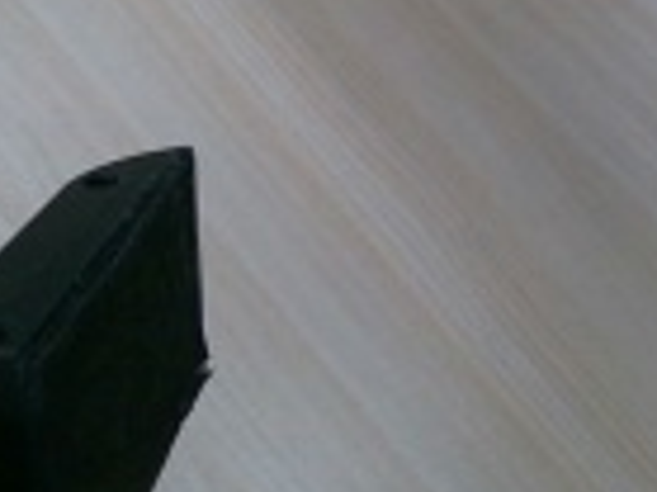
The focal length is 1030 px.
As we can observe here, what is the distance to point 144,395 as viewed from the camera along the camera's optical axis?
9.1 centimetres

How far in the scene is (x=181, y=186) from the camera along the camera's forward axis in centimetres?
9.8

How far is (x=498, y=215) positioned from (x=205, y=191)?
0.073 m

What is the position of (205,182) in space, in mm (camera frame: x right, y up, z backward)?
(-30, 16, -262)

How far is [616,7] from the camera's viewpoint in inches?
9.68

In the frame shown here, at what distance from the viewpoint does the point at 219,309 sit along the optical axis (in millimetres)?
260

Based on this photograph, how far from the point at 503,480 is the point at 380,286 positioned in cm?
5.4

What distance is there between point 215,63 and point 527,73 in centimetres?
7.9

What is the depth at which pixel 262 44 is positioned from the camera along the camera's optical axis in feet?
0.855

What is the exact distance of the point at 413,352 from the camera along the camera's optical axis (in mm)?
252

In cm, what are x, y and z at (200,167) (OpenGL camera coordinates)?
(-3.1, 2.0, -26.2)

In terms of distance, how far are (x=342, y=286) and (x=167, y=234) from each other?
0.162 meters

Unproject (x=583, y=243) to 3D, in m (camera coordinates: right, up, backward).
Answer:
(0.062, 0.001, -0.246)

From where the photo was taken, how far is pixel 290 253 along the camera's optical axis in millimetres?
258

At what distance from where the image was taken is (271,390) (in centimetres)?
25.8

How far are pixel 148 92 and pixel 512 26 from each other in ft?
0.308

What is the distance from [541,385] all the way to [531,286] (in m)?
0.024

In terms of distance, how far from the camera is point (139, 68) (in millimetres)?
266
